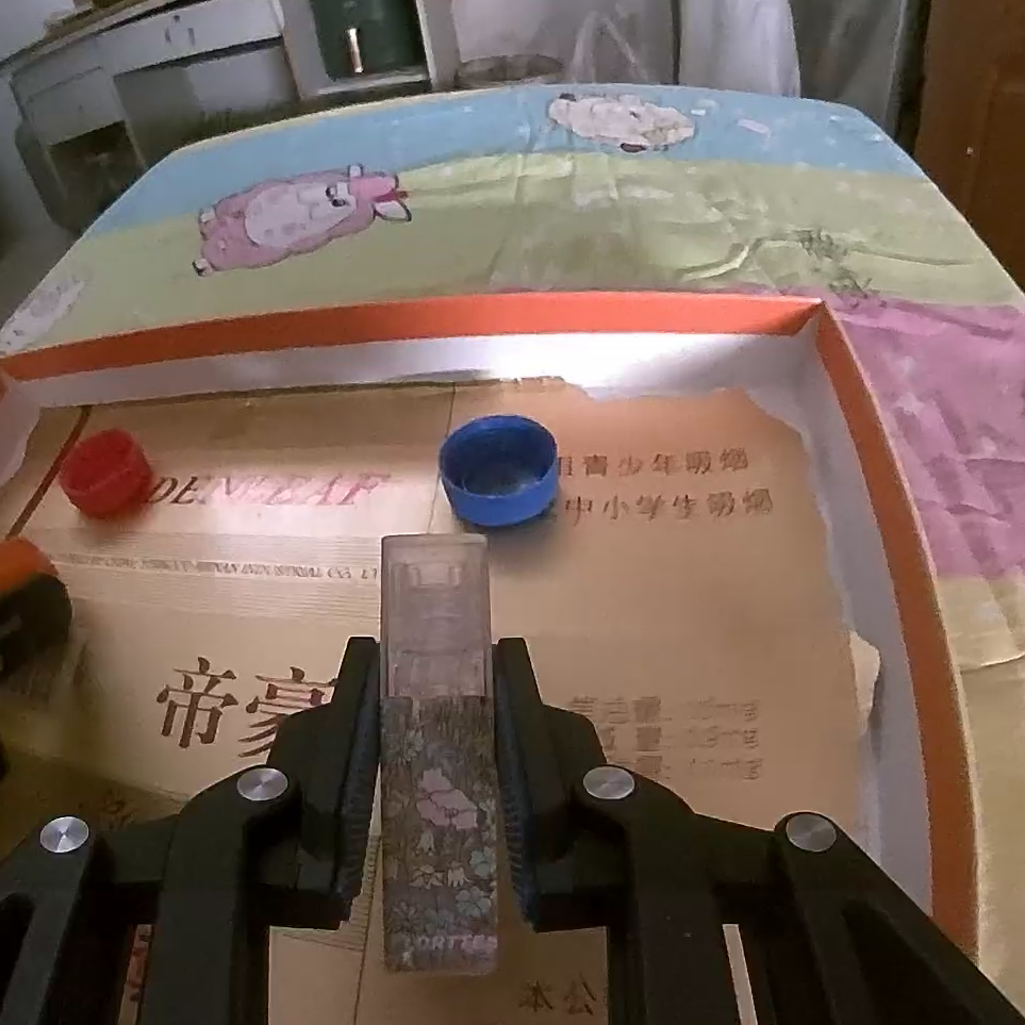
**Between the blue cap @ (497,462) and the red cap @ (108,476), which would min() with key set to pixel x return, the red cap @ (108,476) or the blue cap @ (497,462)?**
the red cap

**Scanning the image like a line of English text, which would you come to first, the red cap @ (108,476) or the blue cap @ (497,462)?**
the red cap

